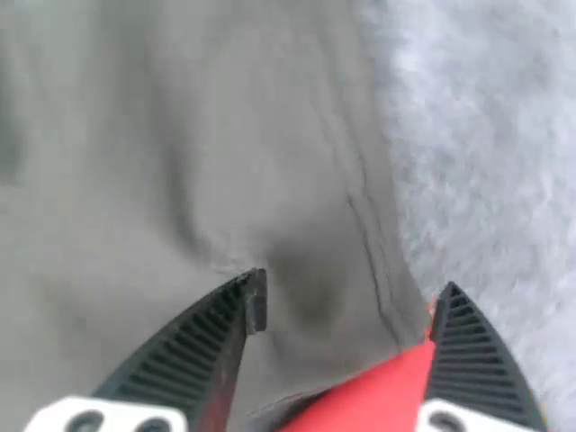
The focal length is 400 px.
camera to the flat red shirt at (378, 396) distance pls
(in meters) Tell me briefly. The depth of the flat red shirt at (378, 396) is 0.170m.
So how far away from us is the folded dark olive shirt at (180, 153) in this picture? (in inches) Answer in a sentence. The folded dark olive shirt at (180, 153) appears at a camera distance of 5.5in.
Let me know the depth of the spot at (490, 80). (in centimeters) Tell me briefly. The spot at (490, 80) is at a depth of 16.5cm.
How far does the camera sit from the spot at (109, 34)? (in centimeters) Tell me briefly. Measured from the camera, the spot at (109, 34) is 12.6cm away.
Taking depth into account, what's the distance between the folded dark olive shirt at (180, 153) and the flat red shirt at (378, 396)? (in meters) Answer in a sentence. The real-world distance between the folded dark olive shirt at (180, 153) and the flat red shirt at (378, 396) is approximately 0.126m.
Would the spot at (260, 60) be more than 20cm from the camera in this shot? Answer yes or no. No
